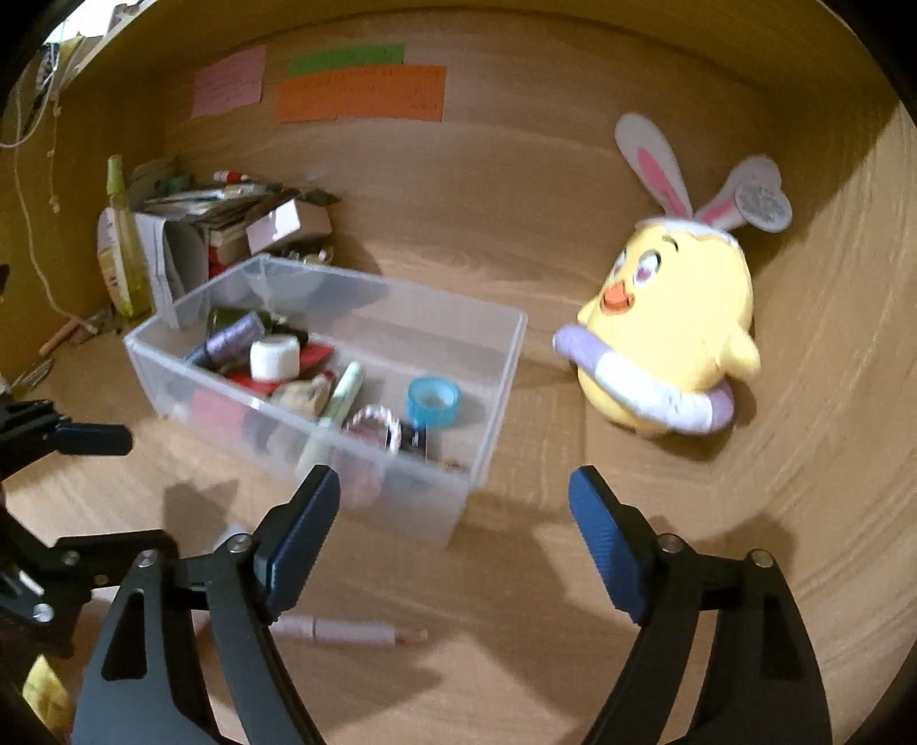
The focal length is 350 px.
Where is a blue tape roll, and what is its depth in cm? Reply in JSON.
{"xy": [434, 403], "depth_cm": 26.2}
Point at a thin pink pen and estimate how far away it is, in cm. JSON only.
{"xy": [344, 631], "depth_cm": 13.4}
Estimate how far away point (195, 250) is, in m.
0.287
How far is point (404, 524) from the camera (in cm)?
18.1
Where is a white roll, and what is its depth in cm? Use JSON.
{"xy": [275, 357], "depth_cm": 22.9}
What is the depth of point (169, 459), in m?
0.192
